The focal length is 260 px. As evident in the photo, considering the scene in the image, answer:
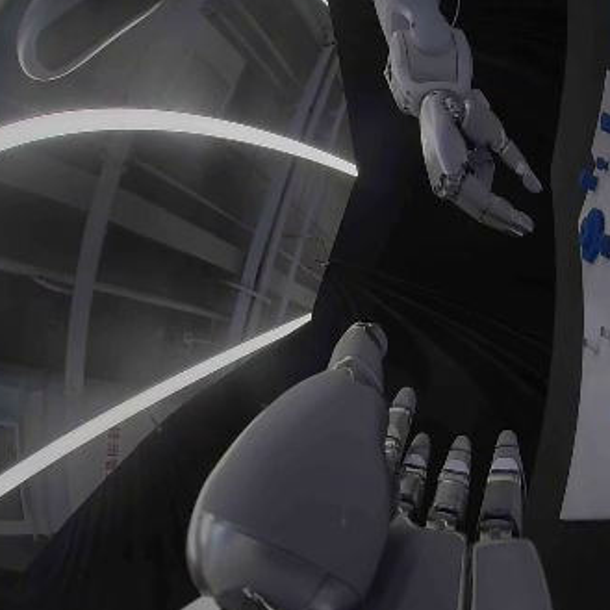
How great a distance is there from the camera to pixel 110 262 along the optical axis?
1653 millimetres

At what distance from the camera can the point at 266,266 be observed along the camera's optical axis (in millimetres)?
2432

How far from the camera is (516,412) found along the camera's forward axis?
64.8cm

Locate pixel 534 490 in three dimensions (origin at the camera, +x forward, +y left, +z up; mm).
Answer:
(203, -297, -182)

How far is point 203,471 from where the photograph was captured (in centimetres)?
74.6

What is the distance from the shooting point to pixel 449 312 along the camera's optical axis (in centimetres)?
99.0

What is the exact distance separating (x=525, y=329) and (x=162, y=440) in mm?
1467

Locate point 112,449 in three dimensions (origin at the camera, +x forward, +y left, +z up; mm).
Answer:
(1724, 1719, -912)

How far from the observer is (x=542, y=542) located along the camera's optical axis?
0.145 m

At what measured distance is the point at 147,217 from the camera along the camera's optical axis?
1.723m

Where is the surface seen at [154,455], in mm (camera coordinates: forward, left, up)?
(755, 547, -399)

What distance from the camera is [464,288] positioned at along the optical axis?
1.012 m

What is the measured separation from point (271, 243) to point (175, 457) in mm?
1911

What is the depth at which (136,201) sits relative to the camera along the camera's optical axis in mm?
1642

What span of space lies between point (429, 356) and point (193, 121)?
147.4cm
